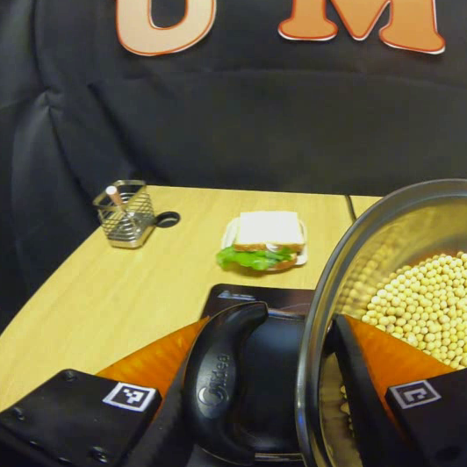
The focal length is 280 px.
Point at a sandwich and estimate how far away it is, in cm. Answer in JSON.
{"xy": [270, 240], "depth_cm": 42.0}
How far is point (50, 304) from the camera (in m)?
0.300
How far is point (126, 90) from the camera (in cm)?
61.3
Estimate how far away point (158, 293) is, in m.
0.357
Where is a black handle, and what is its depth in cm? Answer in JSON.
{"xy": [211, 359], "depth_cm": 9.1}
